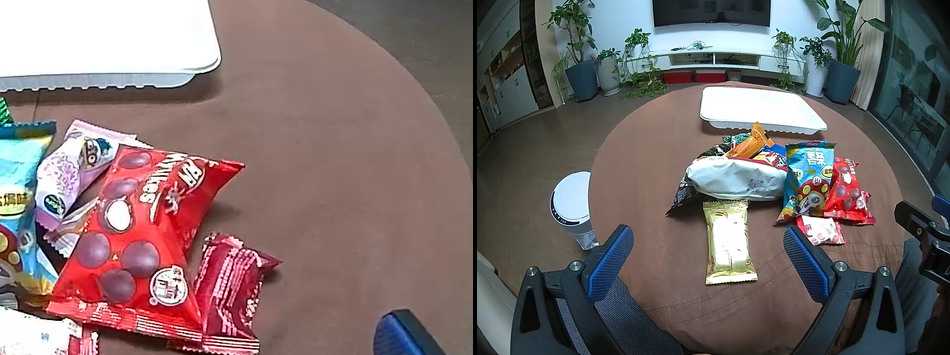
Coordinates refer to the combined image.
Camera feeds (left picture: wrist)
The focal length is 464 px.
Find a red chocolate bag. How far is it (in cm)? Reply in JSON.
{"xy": [147, 239], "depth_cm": 22.4}
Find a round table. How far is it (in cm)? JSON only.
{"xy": [332, 140], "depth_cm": 34.7}
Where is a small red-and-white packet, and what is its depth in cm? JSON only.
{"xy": [40, 348], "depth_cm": 20.6}
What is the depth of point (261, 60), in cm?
43.6
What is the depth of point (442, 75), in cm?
148.6
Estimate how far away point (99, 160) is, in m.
0.30
